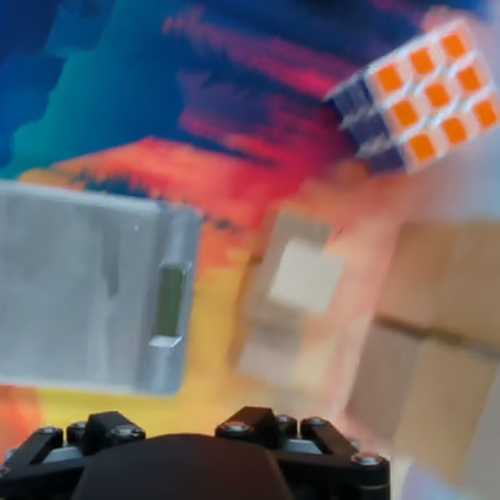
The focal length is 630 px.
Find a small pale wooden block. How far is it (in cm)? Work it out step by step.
Position in the image: (424, 379)
Edge pixels: (400, 450), (436, 342)
Apparent size = sqrt((436 - 400)**2 + (450 - 342)**2) = 114 px
Real size ~ 5.5 cm
Depth = focal length * real size / apparent size = 630 * 5.5 / 114 = 30.4 cm
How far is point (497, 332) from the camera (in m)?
0.26
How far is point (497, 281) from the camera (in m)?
0.27
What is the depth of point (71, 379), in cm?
33.1
